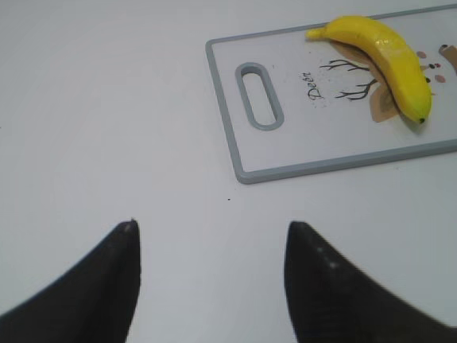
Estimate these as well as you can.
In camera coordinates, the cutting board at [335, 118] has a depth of 430 mm.
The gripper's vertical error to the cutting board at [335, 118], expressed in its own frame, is 49 mm down.
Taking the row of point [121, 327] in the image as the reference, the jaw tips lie above it.
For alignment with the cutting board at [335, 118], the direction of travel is right.
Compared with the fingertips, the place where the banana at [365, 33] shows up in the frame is higher.
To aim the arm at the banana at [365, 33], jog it 188 mm to the right and 35 mm up.
